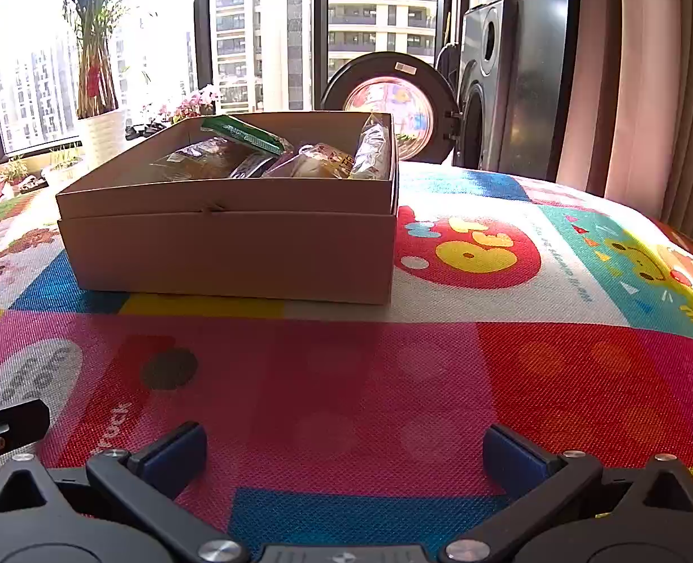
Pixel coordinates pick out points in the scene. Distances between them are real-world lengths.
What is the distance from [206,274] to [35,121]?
3.353m

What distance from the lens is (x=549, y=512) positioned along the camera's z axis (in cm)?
6.0

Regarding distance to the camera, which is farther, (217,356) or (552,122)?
(552,122)

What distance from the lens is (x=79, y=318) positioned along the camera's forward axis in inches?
8.49

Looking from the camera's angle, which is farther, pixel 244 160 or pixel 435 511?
pixel 244 160

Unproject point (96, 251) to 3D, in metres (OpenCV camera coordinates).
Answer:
(-0.149, -0.022, 0.221)

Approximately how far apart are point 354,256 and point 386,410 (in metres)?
0.080

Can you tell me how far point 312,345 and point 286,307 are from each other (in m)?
0.034

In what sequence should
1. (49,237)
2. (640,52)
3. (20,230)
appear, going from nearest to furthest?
(49,237)
(20,230)
(640,52)

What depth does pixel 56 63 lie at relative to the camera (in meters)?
2.167

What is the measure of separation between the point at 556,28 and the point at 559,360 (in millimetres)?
628

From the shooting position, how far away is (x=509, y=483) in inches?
4.18

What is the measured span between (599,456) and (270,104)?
8.290 ft

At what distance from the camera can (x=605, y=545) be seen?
0.152ft

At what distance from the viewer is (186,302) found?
22.7 centimetres

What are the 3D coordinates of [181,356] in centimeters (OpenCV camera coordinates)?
(-7.9, 3.5, 19.0)

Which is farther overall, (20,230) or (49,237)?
(20,230)

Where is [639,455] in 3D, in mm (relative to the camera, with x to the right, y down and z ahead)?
(124, 69, 135)

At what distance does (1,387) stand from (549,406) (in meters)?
0.273

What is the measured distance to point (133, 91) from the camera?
2165mm

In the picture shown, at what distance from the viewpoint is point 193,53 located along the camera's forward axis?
2102 millimetres

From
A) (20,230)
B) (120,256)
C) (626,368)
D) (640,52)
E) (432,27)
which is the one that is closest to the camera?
(626,368)

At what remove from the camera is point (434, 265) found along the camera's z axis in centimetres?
26.1
